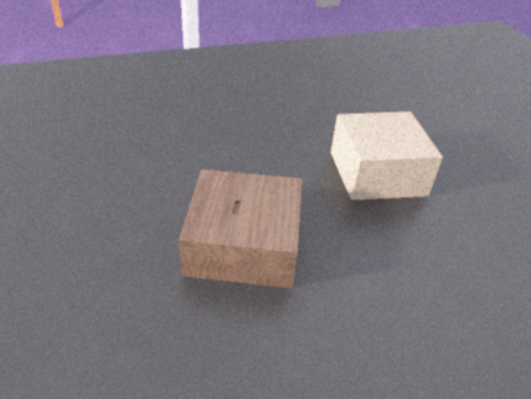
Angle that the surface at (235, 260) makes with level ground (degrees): 90
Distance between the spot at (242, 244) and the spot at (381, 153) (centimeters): 19.3
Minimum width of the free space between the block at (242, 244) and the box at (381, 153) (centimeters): 6.5
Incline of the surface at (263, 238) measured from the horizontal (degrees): 0
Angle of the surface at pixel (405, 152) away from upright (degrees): 88
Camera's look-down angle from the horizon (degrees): 38
